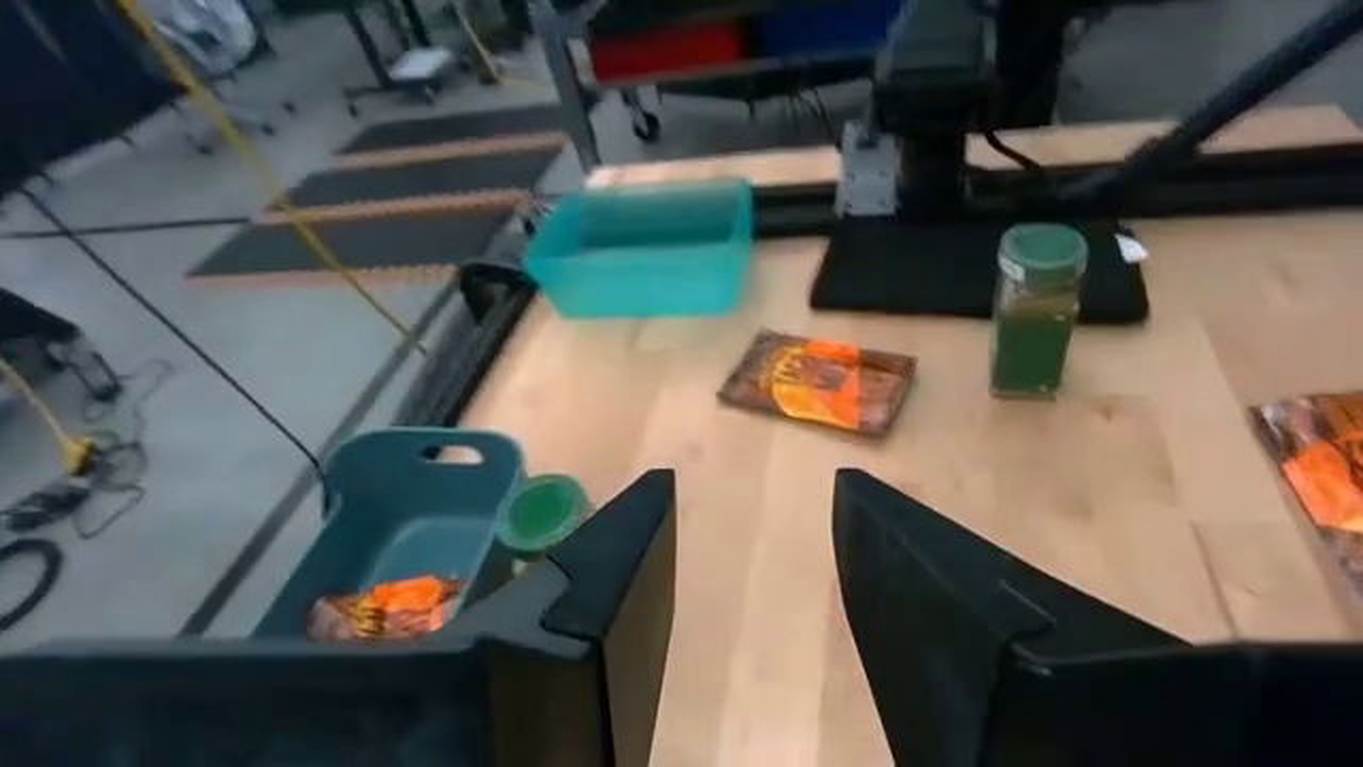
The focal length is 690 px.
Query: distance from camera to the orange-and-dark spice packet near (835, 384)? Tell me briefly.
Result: About 48.3 cm.
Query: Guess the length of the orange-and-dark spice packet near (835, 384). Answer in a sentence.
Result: I'd put the orange-and-dark spice packet near (835, 384) at 12.3 cm.
